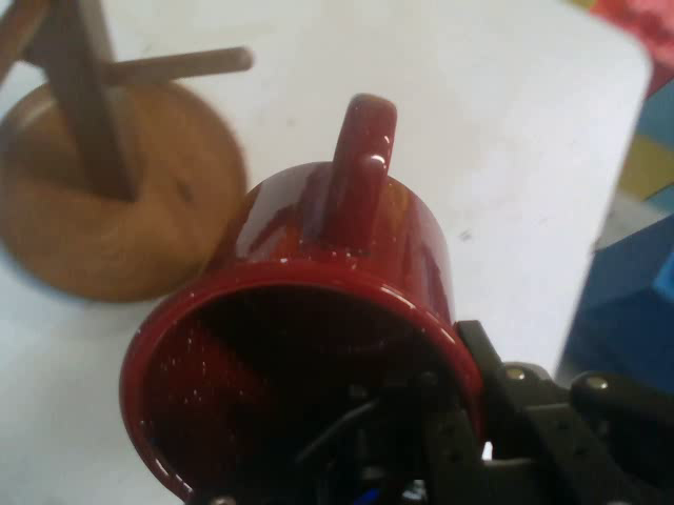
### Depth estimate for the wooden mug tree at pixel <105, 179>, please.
348 millimeters

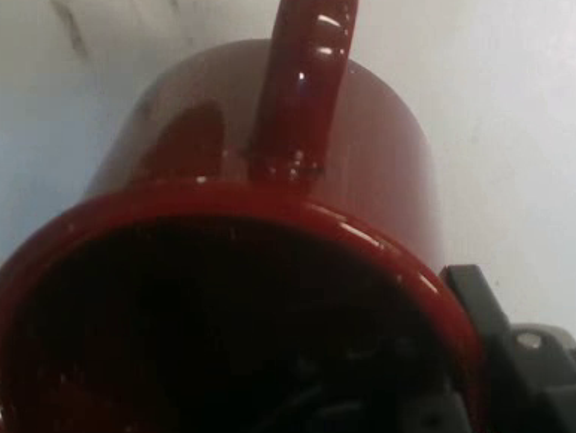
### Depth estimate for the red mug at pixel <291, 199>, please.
133 millimeters

